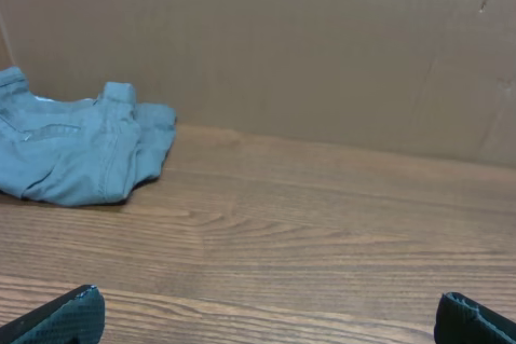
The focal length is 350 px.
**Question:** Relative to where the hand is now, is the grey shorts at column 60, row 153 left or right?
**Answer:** left

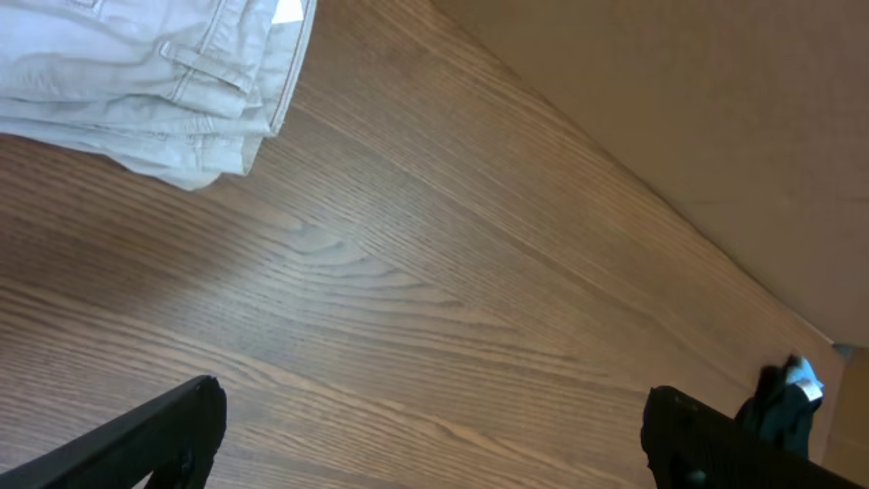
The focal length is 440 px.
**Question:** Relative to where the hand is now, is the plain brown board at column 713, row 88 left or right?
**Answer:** right

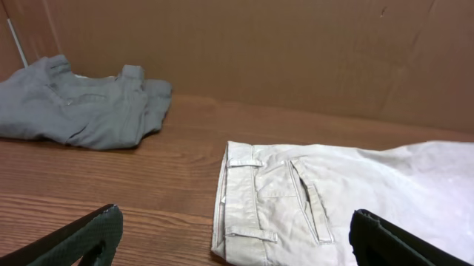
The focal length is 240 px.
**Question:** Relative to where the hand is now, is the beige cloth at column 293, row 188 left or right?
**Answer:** right

